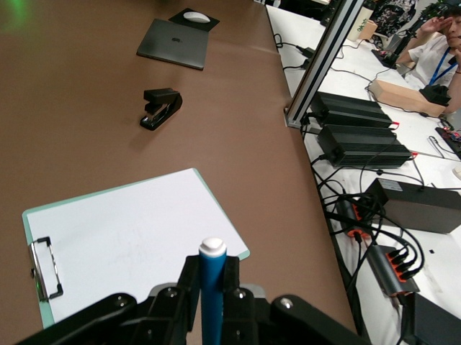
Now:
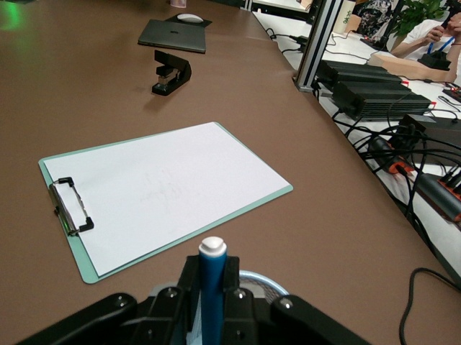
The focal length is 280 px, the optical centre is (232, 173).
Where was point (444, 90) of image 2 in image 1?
[437, 127]
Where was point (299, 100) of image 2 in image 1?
[284, 141]
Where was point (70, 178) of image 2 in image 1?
[48, 238]
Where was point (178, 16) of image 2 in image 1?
[185, 15]
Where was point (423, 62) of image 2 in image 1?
[424, 93]
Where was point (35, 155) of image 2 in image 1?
[20, 205]
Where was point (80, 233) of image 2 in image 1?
[50, 301]
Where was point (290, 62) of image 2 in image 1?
[289, 83]
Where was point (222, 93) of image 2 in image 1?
[209, 129]
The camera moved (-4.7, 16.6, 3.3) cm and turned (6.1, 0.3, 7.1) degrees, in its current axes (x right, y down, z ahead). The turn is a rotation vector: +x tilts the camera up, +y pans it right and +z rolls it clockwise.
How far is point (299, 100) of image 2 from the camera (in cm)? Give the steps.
Match in image 1: (284, 141)
Lens distortion: small
With the camera's turn undone = (284, 141) rotated by (-6.1, -0.3, -7.1) degrees = (280, 165)
Parallax in y = 165 − 100 = 65 px
Pixels from centre = 165 − 173 = -8 px
Depth = (focal length × move down − pixels from centre × move ahead) / parallax = (280 × 16.6 − (-8) × 3.3) / 65 = (4648 − (-26.4)) / 65 = 4674.4 / 65 = 71.9 cm
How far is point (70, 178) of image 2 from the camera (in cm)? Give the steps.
Match in image 1: (48, 238)
Lens distortion: small
With the camera's turn undone = (48, 238) rotated by (-6.1, -0.3, -7.1) degrees = (51, 294)
Parallax in y = 294 − 178 = 116 px
Pixels from centre = 294 − 173 = 121 px
Depth = (focal length × move down − pixels from centre × move ahead) / parallax = (280 × 16.6 − 121 × 3.3) / 116 = (4648 − 399.3) / 116 = 4248.7 / 116 = 36.6 cm
